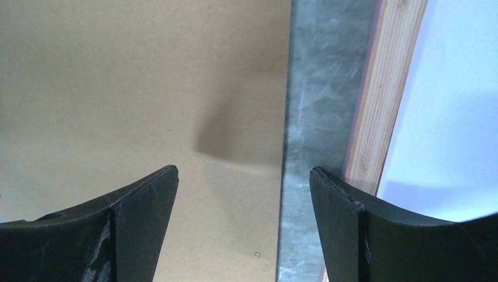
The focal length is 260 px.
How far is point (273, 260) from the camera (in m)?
0.19
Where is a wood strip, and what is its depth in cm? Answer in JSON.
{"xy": [398, 13], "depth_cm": 11.1}
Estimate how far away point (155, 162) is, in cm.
18.5
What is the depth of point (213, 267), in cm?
20.8
